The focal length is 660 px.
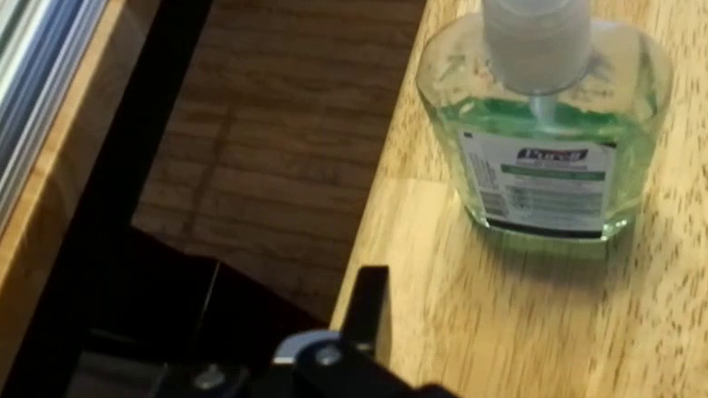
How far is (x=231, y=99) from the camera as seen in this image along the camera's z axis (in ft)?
5.01

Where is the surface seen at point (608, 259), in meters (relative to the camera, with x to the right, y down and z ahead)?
(0.102, 0.024, 0.254)

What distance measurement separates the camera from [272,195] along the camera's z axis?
140.9cm

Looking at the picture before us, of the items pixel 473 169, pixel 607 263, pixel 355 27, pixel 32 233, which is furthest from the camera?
pixel 355 27

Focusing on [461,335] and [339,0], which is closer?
[461,335]

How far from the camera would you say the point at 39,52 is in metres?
0.41

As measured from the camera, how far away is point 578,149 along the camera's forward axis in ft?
0.62

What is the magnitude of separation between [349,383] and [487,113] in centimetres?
10.9

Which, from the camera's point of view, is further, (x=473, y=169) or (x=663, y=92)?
(x=473, y=169)

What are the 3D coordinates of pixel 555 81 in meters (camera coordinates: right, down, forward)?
(0.056, -0.033, 0.181)

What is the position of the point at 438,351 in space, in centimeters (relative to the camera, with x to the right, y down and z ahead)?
(3.4, 6.1, 26.2)

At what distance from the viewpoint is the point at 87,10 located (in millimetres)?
432

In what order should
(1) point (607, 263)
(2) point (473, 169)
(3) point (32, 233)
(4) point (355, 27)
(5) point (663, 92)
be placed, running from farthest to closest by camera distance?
1. (4) point (355, 27)
2. (3) point (32, 233)
3. (1) point (607, 263)
4. (2) point (473, 169)
5. (5) point (663, 92)

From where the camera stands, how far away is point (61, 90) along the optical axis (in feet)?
1.37

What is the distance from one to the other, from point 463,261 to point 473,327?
2.8 centimetres

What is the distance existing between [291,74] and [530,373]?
131.1cm

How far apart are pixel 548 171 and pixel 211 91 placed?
1.42 metres

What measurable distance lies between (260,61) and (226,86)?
94 millimetres

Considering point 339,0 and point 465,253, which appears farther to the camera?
point 339,0

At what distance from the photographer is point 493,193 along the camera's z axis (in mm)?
228

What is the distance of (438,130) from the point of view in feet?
0.70

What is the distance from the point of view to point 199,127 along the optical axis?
1.53 meters

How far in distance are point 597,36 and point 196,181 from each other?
1356 millimetres
